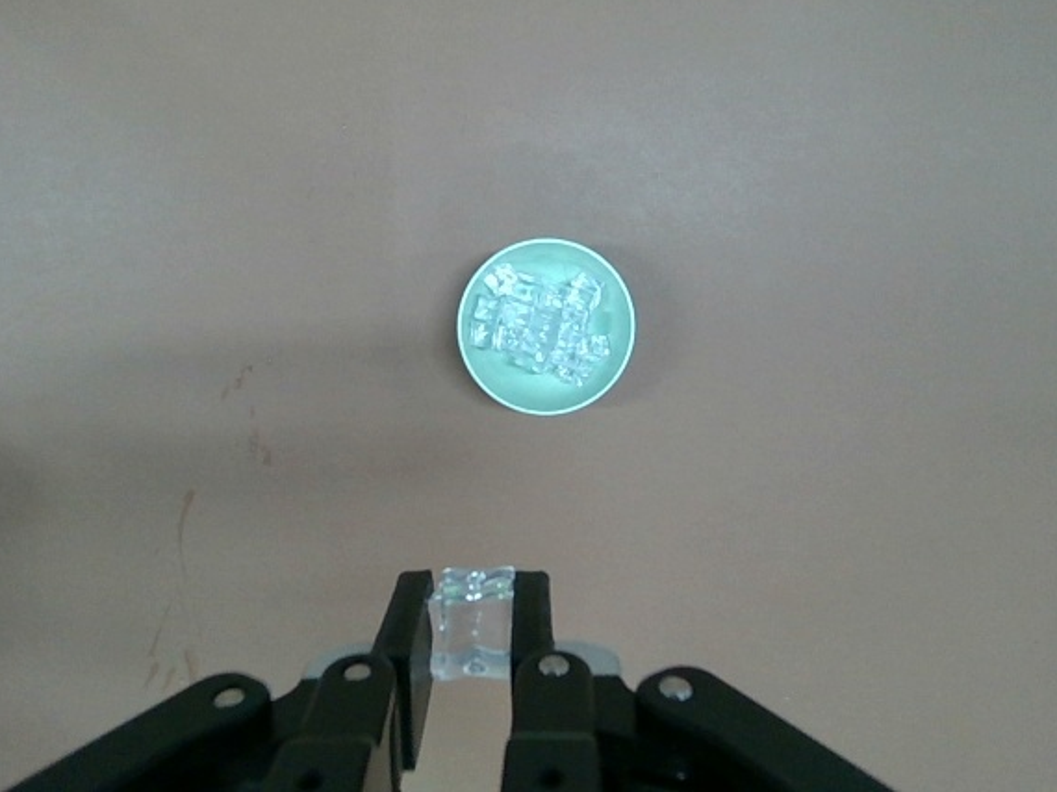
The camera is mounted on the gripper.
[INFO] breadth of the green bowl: 14 cm
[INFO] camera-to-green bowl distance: 56 cm
